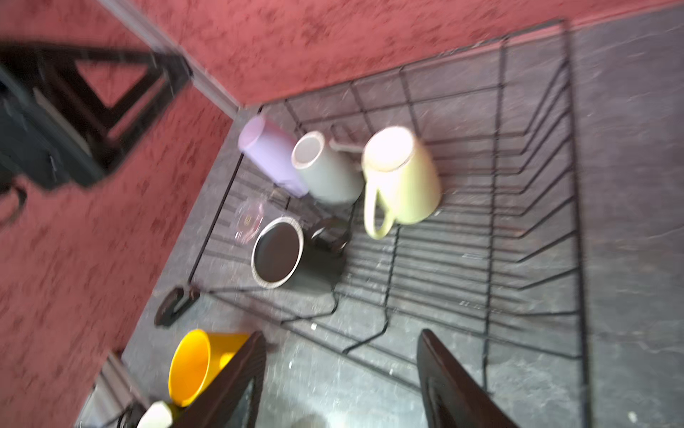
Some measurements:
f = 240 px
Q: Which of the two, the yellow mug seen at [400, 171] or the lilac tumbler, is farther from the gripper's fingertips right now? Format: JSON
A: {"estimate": "lilac tumbler"}
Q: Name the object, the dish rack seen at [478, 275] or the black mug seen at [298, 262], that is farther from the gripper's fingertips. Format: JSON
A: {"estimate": "dish rack"}
